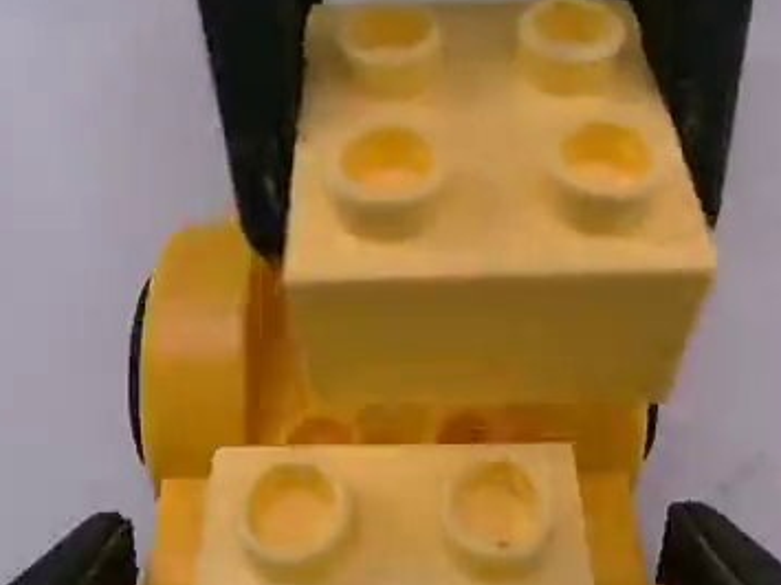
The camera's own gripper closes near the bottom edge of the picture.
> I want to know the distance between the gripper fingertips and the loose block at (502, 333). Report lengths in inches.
1.5 in
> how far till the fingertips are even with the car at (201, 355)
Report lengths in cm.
0.6 cm
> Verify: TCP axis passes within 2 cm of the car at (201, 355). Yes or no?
no
